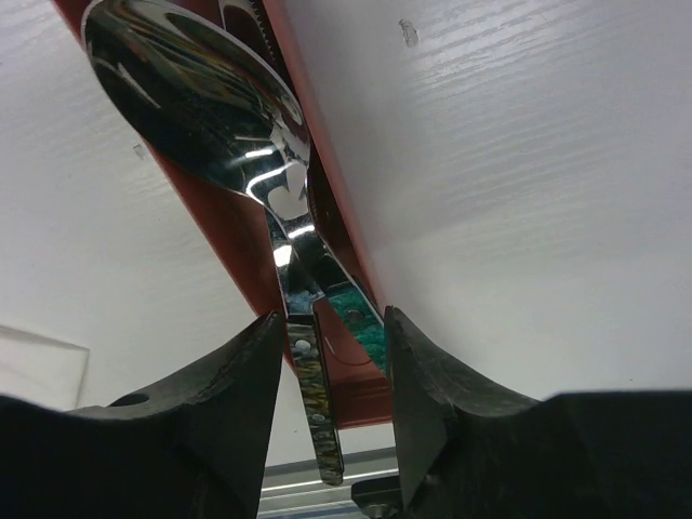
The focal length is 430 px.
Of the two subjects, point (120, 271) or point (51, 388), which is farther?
point (51, 388)

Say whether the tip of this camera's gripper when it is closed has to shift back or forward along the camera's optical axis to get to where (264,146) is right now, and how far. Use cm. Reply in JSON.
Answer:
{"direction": "back", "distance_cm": 4.0}

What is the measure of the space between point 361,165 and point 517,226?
2.56 inches

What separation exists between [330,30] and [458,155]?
56 mm

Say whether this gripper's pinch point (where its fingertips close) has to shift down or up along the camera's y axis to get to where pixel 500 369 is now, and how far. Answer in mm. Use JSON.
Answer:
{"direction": "down", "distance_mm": 38}

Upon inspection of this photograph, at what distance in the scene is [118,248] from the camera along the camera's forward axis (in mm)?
166

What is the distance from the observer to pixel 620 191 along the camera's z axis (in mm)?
152

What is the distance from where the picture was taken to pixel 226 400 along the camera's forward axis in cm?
7.6

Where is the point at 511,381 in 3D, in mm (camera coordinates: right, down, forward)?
(90, 65, 235)

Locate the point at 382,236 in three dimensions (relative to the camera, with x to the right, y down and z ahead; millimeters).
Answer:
(13, -10, 164)

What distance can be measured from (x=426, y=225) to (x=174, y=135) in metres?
0.093

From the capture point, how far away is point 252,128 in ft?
0.345

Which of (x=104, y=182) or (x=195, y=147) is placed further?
(x=104, y=182)

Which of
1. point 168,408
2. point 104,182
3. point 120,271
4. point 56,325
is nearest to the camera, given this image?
point 168,408

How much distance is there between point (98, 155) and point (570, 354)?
22.7 cm

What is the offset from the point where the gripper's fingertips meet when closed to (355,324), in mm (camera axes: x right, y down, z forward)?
(8, 3, 6)

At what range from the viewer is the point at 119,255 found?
0.552 feet

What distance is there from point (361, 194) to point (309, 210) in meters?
0.031

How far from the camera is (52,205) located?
0.152 m

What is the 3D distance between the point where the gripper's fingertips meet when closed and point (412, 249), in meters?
0.044

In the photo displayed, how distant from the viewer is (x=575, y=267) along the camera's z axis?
6.94 inches

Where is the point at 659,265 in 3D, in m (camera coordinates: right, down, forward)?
(0.130, 0.001, 0.176)

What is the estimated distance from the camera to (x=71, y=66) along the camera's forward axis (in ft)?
0.394

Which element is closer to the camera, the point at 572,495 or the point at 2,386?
the point at 572,495

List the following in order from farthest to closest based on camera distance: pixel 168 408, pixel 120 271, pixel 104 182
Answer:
pixel 120 271, pixel 104 182, pixel 168 408

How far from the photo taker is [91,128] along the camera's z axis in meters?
0.132

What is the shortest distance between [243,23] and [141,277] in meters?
0.114
